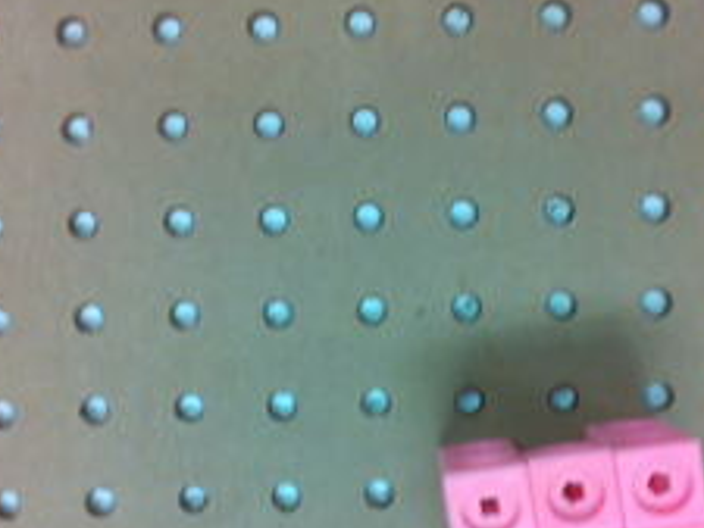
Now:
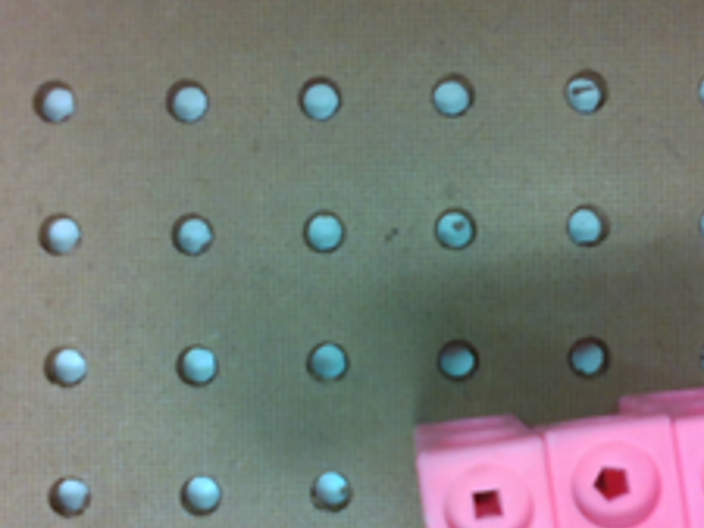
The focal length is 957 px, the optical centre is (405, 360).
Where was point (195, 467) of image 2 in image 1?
[282, 477]
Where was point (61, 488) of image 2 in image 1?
[187, 493]
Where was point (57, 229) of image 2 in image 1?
[181, 311]
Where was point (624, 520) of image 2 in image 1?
[581, 516]
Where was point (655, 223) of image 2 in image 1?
[609, 301]
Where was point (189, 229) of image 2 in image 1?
[274, 310]
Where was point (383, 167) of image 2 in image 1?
[414, 263]
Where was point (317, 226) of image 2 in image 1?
[366, 306]
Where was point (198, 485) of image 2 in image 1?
[284, 490]
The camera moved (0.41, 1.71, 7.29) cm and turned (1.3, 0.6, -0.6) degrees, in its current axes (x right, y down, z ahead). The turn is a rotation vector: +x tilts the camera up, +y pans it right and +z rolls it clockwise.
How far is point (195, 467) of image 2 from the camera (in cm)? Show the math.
In image 1: (282, 477)
Lens distortion: small
With the camera's turn undone = (282, 477) rotated by (-1.3, -0.6, 0.6) degrees = (270, 498)
Disparity in x = 270 − 195 = 75 px
Pixels from centre = 270 − 405 = -135 px
Depth = (focal length × move right − pixels from centre × move ahead) / disparity = (957 × 0.41 − (-135) × 7.29) / 75 = (392.37 − (-984.15)) / 75 = 1376.52 / 75 = 18.4 cm
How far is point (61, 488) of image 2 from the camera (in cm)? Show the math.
In image 1: (187, 493)
Lens distortion: small
With the camera's turn undone = (187, 493) rotated by (-1.3, -0.6, 0.6) degrees = (174, 513)
Disparity in x = 174 − 61 = 113 px
Pixels from centre = 174 − 405 = -231 px
Depth = (focal length × move right − pixels from centre × move ahead) / disparity = (957 × 0.41 − (-231) × 7.29) / 113 = (392.37 − (-1683.99)) / 113 = 2076.36 / 113 = 18.4 cm
